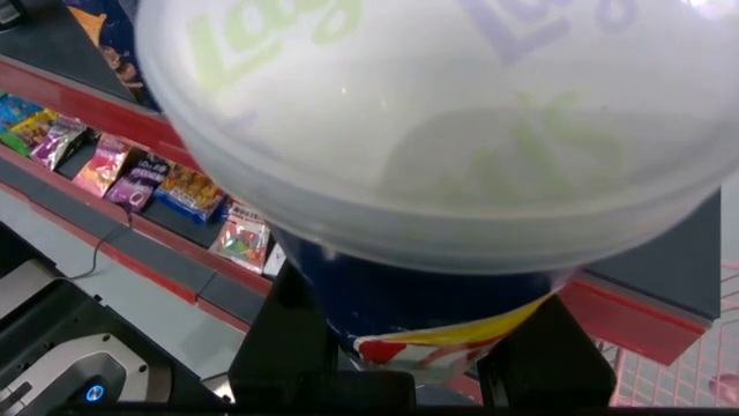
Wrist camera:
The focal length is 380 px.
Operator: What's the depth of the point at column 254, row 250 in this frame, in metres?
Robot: 0.736 metres
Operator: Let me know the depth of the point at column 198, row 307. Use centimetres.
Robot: 116.7 centimetres
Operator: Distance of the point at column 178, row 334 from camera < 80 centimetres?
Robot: nope
